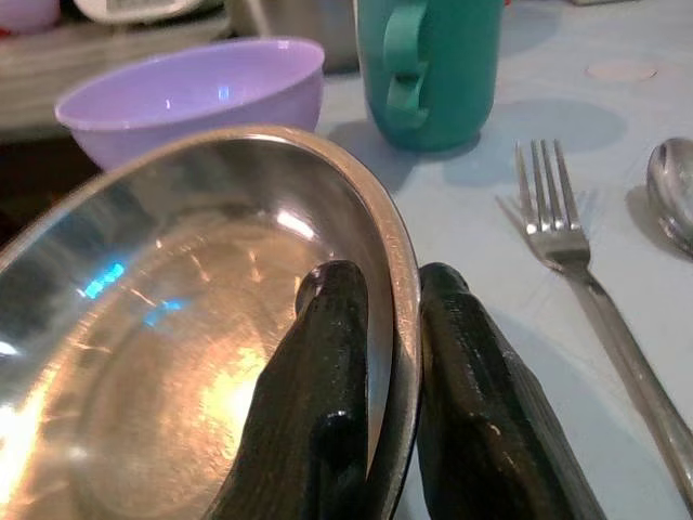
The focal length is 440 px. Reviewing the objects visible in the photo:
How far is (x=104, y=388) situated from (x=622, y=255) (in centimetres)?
20.1

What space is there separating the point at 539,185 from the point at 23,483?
0.224 metres

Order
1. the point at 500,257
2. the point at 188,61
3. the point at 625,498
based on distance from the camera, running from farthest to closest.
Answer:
the point at 188,61, the point at 500,257, the point at 625,498

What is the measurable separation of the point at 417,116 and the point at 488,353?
17.7 cm

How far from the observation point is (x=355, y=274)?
0.282ft

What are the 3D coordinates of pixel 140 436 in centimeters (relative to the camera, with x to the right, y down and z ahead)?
(-6.2, 5.4, 13.2)

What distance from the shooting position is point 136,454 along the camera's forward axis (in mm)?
128

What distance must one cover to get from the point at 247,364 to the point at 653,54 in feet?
1.314

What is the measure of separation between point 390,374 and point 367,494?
0.021 m

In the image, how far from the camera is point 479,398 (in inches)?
2.38

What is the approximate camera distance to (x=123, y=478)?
0.407ft

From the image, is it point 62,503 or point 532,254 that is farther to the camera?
point 532,254

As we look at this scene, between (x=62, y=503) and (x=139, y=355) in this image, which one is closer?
(x=62, y=503)

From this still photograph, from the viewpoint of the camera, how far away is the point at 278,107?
0.620ft

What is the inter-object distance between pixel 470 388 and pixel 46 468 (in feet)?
0.457

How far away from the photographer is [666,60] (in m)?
0.341

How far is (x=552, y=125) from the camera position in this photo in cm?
27.7

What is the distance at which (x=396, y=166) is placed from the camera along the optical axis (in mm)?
252

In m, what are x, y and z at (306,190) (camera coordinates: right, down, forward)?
(-0.013, -0.021, 0.142)

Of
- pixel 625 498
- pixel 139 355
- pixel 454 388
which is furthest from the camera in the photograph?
pixel 139 355

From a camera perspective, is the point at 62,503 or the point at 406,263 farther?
the point at 62,503

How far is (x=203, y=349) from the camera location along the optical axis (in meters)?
0.146

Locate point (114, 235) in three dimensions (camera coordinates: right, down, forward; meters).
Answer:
(-0.090, -0.007, 0.170)
